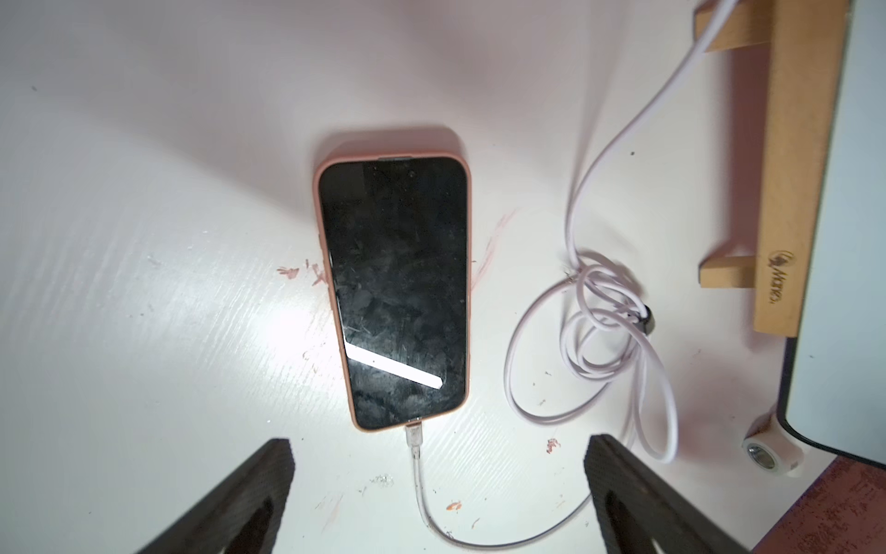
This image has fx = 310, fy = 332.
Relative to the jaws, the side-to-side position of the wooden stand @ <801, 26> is 15 centimetres to the right.
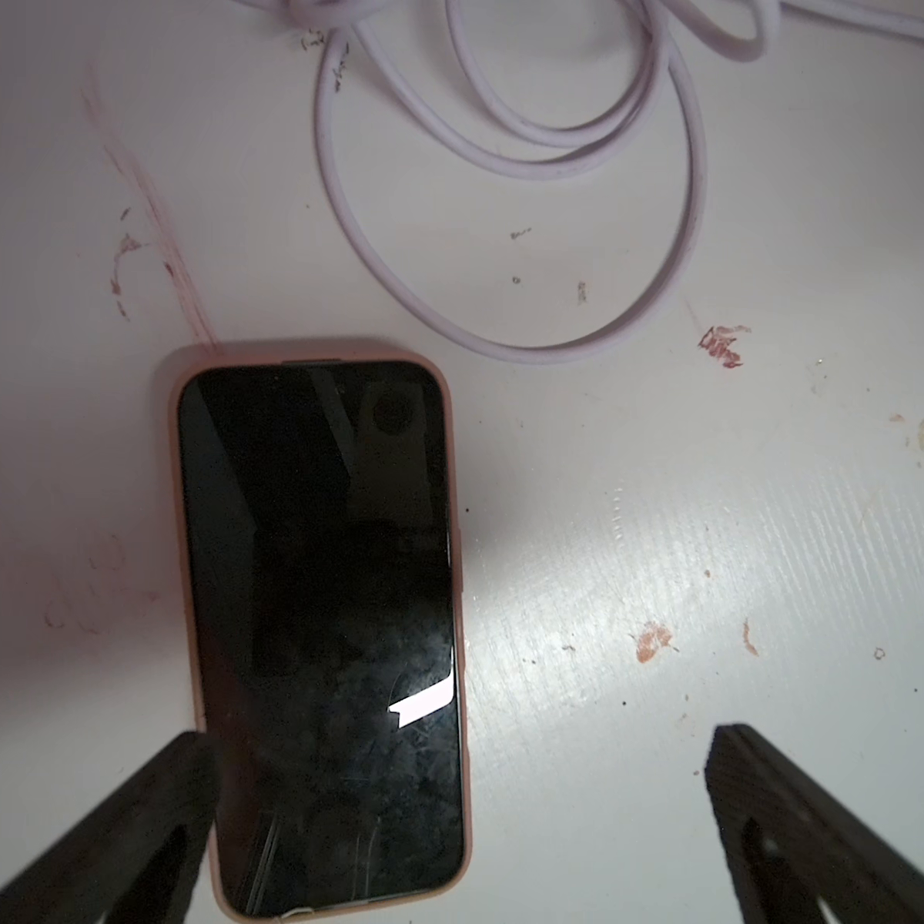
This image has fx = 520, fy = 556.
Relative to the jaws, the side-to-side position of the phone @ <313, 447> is 4 centimetres to the left.
